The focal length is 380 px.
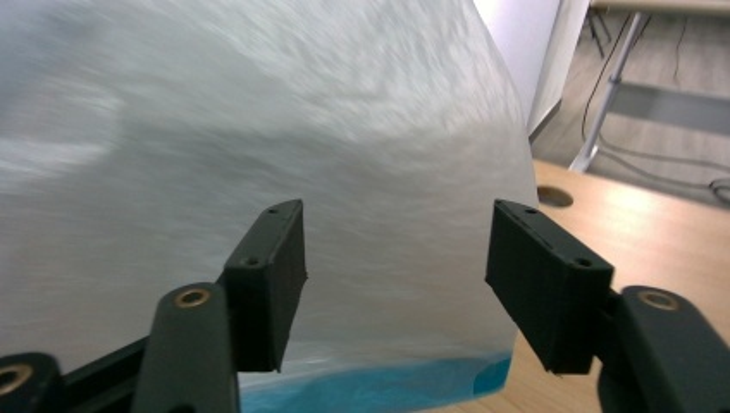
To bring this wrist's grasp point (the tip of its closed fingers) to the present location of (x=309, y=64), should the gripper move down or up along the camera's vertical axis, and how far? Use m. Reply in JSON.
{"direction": "up", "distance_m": 0.063}

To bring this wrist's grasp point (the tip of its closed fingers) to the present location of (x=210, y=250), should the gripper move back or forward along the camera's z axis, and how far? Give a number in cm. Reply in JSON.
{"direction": "forward", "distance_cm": 4.1}

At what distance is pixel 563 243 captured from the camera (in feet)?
0.253

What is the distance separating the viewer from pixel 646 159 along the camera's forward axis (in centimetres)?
180.1

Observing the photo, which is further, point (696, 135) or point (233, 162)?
point (696, 135)

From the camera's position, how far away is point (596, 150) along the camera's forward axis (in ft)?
6.016

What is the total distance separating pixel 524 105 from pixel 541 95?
0.158m

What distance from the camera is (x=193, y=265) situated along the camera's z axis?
0.153 meters

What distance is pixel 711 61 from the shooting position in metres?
3.120

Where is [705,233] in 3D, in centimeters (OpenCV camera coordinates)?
(36.6, 2.9, 39.9)

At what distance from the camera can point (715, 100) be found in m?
1.431

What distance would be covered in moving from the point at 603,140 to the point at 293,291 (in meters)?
2.310

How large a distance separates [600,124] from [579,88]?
116.4 centimetres

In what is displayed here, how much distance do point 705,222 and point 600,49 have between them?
3.898 meters

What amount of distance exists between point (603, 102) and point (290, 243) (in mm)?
1899

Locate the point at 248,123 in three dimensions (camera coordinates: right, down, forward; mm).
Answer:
(-46, -33, 149)

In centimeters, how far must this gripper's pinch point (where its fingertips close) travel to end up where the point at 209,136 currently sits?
8.6

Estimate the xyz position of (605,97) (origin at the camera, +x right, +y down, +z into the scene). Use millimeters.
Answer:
(1033, -467, 1593)

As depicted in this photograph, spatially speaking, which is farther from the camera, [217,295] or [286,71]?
[286,71]

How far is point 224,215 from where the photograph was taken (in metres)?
0.151

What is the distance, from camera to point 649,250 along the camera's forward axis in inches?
14.75

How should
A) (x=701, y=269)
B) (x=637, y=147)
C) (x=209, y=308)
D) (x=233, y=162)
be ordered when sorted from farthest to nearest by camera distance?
1. (x=637, y=147)
2. (x=701, y=269)
3. (x=233, y=162)
4. (x=209, y=308)

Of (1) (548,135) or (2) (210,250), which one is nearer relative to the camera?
(2) (210,250)

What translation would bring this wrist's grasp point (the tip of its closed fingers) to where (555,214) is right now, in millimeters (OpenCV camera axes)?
(209, 3, 313)

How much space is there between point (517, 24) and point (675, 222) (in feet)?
4.651

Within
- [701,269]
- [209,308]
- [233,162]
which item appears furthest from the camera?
[701,269]

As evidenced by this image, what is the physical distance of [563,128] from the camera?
6.770ft
